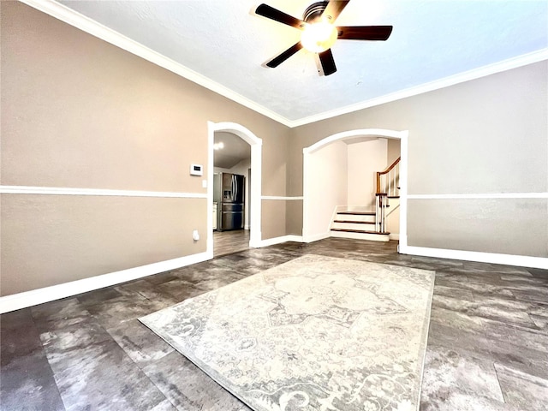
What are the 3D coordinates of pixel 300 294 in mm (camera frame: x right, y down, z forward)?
(264, 875, 2061)

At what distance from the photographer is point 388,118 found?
153 inches

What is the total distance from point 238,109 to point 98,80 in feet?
6.75

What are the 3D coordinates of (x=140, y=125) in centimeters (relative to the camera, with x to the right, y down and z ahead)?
(-166, -100, 262)

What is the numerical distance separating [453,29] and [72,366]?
14.3 feet

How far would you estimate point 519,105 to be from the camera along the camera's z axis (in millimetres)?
2930

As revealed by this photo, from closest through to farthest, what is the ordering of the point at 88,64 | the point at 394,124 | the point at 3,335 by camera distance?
the point at 3,335, the point at 88,64, the point at 394,124

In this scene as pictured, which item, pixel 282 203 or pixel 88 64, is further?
pixel 282 203

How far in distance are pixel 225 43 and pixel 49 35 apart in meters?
1.68

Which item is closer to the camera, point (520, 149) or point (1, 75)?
point (1, 75)

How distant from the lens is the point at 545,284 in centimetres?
224

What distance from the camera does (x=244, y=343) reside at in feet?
4.39

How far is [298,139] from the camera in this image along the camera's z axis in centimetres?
507

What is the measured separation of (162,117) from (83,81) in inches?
31.4

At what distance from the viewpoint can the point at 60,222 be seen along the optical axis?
6.77ft

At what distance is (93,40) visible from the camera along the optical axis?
89.7 inches

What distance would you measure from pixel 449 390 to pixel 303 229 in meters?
3.97

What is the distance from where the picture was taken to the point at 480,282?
2.32m

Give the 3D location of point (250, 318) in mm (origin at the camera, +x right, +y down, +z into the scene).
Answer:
(-183, 874, 1636)

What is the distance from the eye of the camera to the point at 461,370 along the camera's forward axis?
3.62 ft

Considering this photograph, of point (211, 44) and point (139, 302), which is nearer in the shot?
point (139, 302)

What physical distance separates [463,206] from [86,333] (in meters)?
4.72

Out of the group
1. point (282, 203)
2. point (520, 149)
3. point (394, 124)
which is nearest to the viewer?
point (520, 149)
